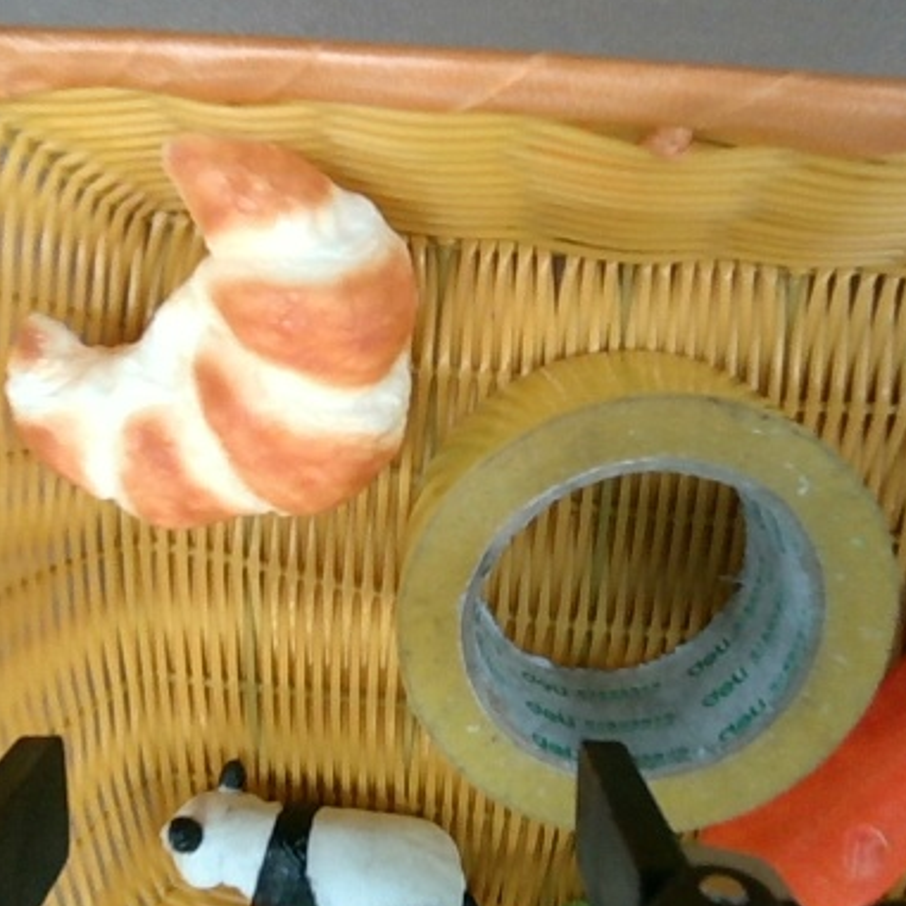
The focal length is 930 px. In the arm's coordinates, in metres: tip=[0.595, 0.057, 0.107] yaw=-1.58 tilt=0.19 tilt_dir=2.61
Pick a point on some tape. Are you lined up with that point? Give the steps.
Tape: at (431, 609)
Going straight down, the gripper lands at: (376, 575)
Gap right in the image ≈ 0.017 m
Gap up in the image ≈ 0.012 m, ignoring height (the point only appears below the landing spot because of the viewpoint)
Image right, in the arm's axes = (cos(yaw), sin(yaw)) = (cos(-1.58), sin(-1.58)) = (-0.009, -1.000)
Image up, in the arm's axes = (-sin(yaw), cos(yaw)) = (1.000, -0.009)
Move = gap right * image right + gap up * image up = 0.017 * (-0.009, -1.000) + 0.012 * (1.000, -0.009) = (0.012, -0.017) m
Goal = tip + move = (0.595, 0.057) + (0.012, -0.017) = (0.607, 0.040) m
Length of the move = sqrt(0.012^2 + (-0.017)^2) = 0.021 m
Lined up (within 0.02 m)? 0.021 >= 0.02, so no
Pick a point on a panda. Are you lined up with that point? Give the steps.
Panda: at (324, 866)
Going straight down, the gripper lands at: (376, 575)
Gap right in the image ≈ -0.014 m
Gap up in the image ≈ -0.077 m
Image right, in the arm's axes = (cos(yaw), sin(yaw)) = (cos(-1.58), sin(-1.58)) = (-0.009, -1.000)
Image up, in the arm's axes = (-sin(yaw), cos(yaw)) = (1.000, -0.009)
Move = gap right * image right + gap up * image up = -0.014 * (-0.009, -1.000) + (-0.077) * (1.000, -0.009) = (-0.077, 0.015) m
Goal = tip + move = (0.595, 0.057) + (-0.077, 0.015) = (0.518, 0.072) m
Length of the move = sqrt((-0.077)^2 + 0.015^2) = 0.078 m
Lined up (within 0.02 m)? 0.078 >= 0.02, so no
